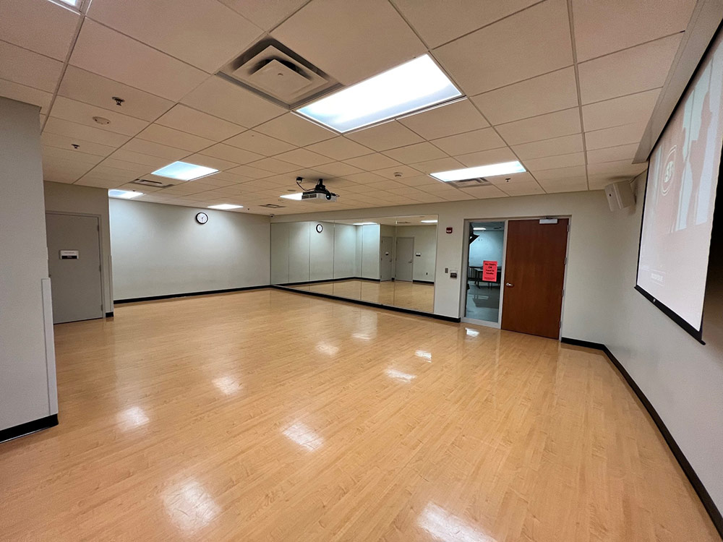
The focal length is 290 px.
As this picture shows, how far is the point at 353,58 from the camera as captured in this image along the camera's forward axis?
1785 mm

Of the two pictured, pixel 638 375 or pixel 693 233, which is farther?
pixel 638 375

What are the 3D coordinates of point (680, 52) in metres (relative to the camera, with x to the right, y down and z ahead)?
(1.77, -1.22, 1.64)

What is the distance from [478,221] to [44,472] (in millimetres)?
6749

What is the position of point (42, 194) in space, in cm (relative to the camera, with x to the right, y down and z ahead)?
(-270, -65, 249)

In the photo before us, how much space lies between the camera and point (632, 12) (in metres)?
1.39

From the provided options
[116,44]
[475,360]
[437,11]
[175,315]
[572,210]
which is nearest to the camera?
[437,11]

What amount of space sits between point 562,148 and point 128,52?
377 cm

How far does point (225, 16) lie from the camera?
1.49m

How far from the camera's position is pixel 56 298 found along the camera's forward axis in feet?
18.5

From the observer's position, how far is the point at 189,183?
17.7 ft

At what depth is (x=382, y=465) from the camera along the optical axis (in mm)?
2191

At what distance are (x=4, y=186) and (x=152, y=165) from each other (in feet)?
6.93

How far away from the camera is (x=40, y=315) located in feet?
8.27

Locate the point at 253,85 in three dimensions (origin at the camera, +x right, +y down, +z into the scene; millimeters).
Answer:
(-773, -1327, 2107)

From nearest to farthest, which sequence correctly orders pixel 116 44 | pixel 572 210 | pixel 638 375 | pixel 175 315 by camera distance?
pixel 116 44 < pixel 638 375 < pixel 572 210 < pixel 175 315

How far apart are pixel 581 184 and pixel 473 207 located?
1941 mm

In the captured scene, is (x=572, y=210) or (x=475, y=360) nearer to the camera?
(x=475, y=360)

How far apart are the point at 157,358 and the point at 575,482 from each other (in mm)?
4793

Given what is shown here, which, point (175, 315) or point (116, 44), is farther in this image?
point (175, 315)

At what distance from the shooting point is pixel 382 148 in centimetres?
327

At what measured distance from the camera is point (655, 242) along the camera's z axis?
8.98ft

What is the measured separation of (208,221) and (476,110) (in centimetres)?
873
